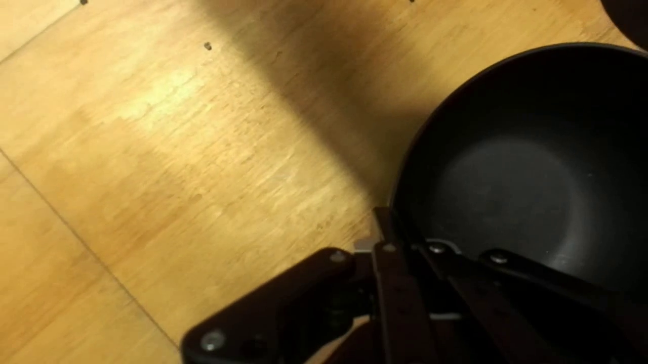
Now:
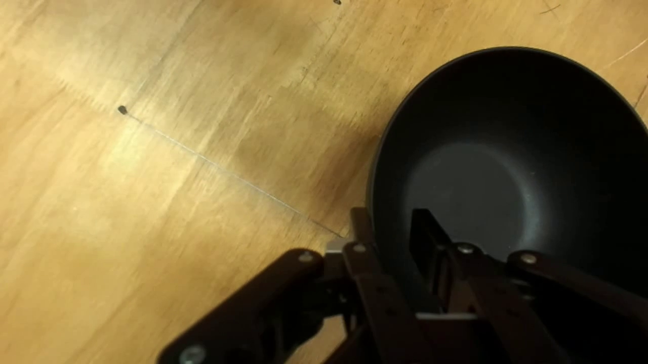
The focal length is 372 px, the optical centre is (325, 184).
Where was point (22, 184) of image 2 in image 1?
out of view
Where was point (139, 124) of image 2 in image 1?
out of view
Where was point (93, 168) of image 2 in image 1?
out of view
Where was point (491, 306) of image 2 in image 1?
on the gripper
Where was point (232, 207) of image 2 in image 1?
[24, 223]
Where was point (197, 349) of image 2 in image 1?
on the gripper
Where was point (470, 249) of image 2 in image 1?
on the gripper
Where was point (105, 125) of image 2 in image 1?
out of view
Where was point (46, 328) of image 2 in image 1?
out of view
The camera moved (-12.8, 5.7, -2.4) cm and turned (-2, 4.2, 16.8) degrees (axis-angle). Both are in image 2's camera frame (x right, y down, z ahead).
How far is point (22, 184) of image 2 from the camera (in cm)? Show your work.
In image 1: out of view, so can't triangulate
Depth by eye ≈ 23.1 cm
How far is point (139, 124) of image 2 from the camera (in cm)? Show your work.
In image 1: out of view, so can't triangulate
Depth by eye ≈ 24.1 cm
